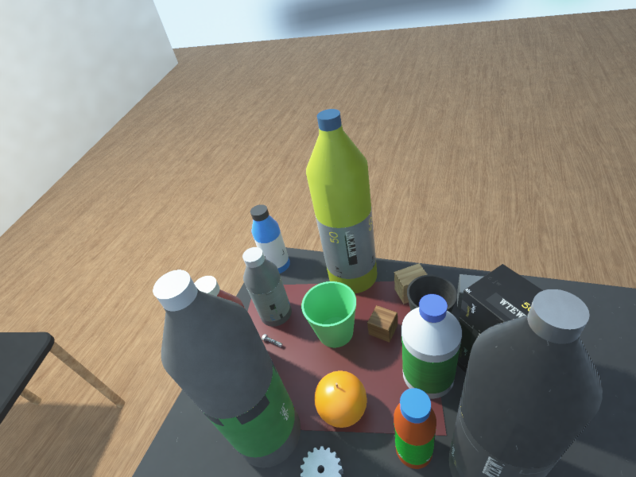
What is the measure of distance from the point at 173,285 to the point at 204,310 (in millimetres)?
34

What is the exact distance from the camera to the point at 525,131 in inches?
93.13

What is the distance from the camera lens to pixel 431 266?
2.208 ft

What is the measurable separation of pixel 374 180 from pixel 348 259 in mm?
1724

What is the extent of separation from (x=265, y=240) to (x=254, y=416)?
33.0 cm

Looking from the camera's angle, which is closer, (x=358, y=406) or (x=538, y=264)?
(x=358, y=406)

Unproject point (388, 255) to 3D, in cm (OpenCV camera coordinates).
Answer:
(33.5, 8.1, 178.8)

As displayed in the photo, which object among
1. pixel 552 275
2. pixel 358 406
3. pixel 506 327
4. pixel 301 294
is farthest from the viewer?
pixel 552 275

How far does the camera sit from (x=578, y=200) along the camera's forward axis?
72.70 inches

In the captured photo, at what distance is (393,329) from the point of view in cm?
57.5

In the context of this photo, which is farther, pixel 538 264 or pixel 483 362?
pixel 538 264

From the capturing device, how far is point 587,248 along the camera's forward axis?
5.338 ft

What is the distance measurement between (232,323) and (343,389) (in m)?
0.208

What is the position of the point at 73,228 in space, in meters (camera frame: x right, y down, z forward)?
(-1.566, -0.064, 2.405)

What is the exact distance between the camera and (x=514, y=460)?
0.983 feet

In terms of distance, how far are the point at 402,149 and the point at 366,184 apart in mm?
2050

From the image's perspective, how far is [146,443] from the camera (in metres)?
1.325

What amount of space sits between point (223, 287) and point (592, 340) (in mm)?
1538

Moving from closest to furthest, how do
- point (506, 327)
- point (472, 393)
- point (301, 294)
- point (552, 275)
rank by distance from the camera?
point (506, 327), point (472, 393), point (301, 294), point (552, 275)

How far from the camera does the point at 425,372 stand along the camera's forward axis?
46.1 centimetres

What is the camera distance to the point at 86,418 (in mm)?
1431

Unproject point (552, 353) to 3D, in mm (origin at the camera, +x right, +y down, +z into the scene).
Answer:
(149, 73, 237)

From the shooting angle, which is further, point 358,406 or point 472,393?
point 358,406
